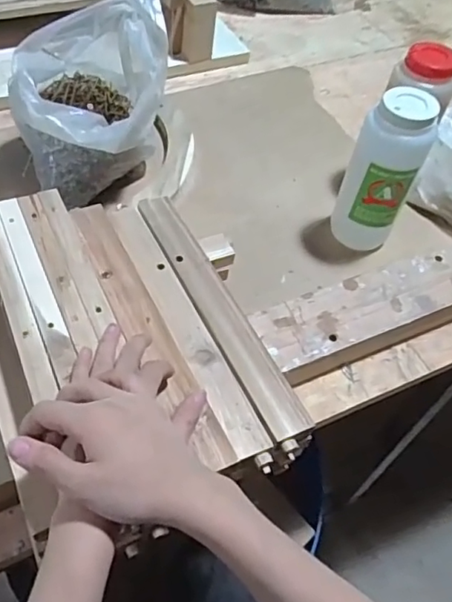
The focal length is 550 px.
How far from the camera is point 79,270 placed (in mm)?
490

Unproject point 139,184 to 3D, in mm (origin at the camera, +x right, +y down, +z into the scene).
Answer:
(-128, -171, 802)

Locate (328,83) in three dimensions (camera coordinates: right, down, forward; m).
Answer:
(0.188, -0.402, 1.030)

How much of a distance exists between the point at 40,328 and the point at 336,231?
47.6cm

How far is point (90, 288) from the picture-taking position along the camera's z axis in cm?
48.0

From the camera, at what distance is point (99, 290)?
0.479 metres

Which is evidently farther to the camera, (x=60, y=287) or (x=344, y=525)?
(x=344, y=525)

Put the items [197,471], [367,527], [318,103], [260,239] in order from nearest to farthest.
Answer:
[197,471]
[260,239]
[318,103]
[367,527]

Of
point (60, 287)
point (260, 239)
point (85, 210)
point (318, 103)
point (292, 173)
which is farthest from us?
point (318, 103)

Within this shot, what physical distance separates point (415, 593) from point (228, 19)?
1.332m

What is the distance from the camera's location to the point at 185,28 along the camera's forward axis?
96.4cm

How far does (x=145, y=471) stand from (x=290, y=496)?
0.636 meters

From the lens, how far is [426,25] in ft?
3.950

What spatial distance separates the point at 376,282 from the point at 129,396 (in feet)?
1.385

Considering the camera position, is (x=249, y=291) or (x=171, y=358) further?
(x=249, y=291)

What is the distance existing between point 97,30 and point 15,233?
1.092ft

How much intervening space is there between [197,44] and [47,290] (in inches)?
26.69

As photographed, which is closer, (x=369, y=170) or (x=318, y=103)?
(x=369, y=170)

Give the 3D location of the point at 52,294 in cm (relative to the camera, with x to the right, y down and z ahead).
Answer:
(-15.1, -0.5, 47.1)

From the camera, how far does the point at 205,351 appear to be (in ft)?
1.721

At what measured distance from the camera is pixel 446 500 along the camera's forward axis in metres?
1.410

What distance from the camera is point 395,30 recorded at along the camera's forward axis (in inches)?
46.15

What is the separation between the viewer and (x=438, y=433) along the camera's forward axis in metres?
1.455
